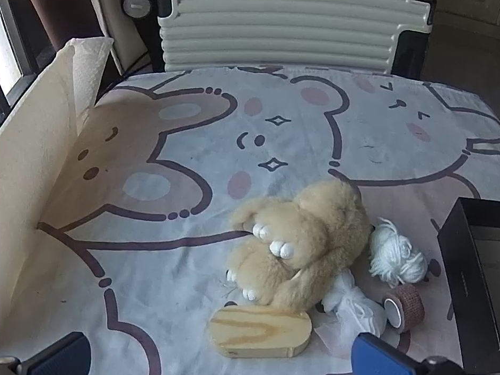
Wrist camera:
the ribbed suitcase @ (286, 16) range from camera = 23 in
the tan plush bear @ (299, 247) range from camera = 14 in
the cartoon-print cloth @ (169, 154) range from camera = 21 in
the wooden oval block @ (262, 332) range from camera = 14 in
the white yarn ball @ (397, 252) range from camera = 14 in
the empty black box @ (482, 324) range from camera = 12 in
